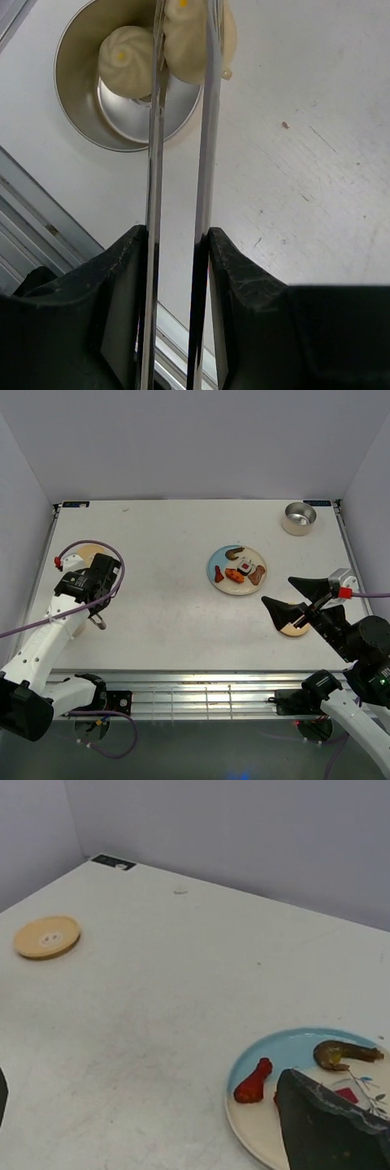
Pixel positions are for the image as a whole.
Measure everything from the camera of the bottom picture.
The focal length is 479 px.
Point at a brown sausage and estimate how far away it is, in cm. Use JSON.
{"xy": [345, 1053], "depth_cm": 54.4}
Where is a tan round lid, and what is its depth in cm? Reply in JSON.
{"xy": [48, 936], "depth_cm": 81.5}
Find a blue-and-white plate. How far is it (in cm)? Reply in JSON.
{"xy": [289, 1049], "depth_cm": 57.0}
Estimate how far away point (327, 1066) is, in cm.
53.7
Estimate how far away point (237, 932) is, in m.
0.772
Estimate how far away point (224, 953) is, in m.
0.736
